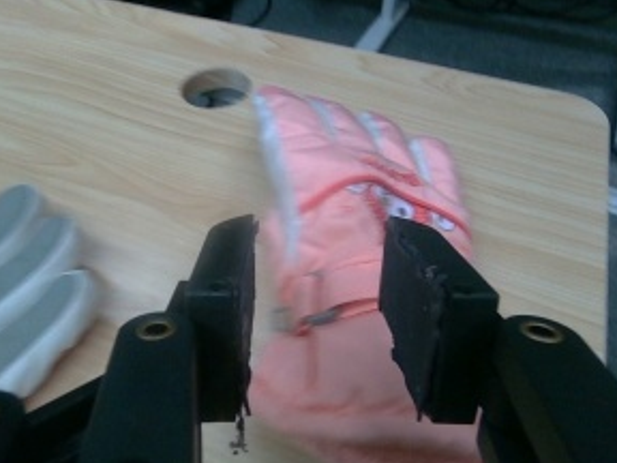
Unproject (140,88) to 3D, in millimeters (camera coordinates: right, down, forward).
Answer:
(-120, -101, 322)

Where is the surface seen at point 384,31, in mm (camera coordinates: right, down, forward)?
(239, -639, 1509)

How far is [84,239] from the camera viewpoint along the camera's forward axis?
0.237 m

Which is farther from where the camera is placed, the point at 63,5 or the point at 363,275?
the point at 63,5

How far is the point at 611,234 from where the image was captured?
3.434 ft

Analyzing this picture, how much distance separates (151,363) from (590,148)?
308 mm

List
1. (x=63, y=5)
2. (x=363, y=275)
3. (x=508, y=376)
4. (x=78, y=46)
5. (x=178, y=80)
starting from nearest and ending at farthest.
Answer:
(x=508, y=376) → (x=363, y=275) → (x=178, y=80) → (x=78, y=46) → (x=63, y=5)

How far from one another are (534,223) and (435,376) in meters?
0.201

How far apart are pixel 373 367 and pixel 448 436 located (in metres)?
0.028

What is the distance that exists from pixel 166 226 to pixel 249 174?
0.058m

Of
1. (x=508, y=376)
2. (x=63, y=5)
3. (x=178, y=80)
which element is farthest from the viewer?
(x=63, y=5)

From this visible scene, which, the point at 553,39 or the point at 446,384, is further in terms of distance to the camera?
the point at 553,39

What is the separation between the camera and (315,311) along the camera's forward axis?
6.52 inches

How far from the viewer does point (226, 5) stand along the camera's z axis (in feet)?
5.405

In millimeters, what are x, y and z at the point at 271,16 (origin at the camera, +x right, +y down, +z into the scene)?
(-134, -753, 1625)

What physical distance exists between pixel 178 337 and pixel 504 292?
0.194 meters

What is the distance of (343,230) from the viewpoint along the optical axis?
0.609 ft

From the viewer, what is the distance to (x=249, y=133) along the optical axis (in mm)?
293

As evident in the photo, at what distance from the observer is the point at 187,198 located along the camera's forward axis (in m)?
0.257

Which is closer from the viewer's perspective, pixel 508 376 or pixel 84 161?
pixel 508 376

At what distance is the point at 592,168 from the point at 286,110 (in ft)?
0.606

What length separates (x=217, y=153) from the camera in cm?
28.2

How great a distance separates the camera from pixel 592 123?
0.308 metres
